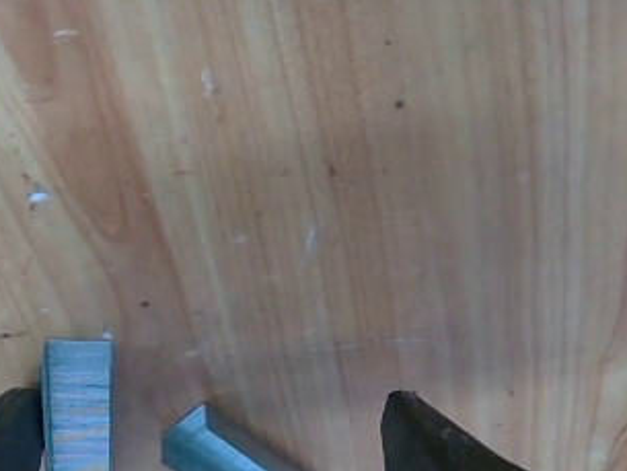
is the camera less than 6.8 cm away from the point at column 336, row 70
No

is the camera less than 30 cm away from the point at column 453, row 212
Yes

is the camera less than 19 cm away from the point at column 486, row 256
Yes

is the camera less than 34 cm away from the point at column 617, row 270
Yes

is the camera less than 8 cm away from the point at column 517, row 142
No

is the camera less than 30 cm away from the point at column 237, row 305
Yes

